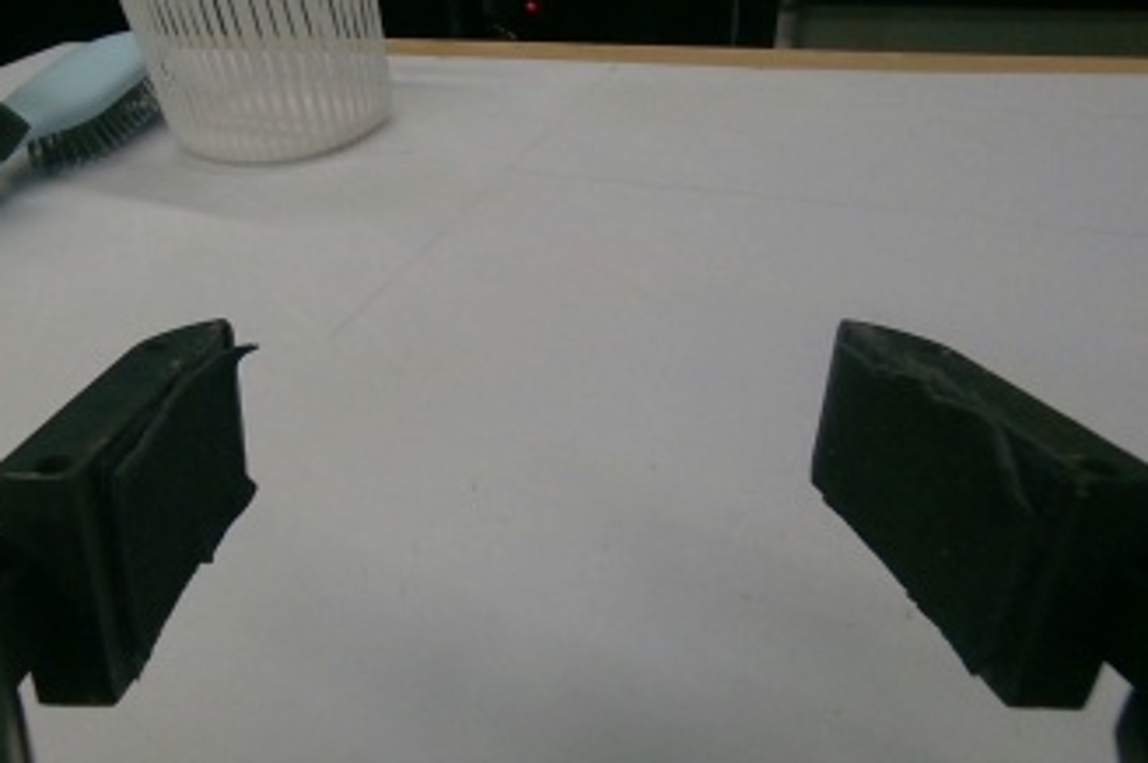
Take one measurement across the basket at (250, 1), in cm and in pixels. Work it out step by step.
Actual size ≈ 11.3 cm
Edges: (147, 58), (379, 22)
Apparent size = sqrt((379 - 147)^2 + (58 - 22)^2) = 235 px
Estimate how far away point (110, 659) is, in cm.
6.9
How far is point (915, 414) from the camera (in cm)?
8.3
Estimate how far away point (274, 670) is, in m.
0.16
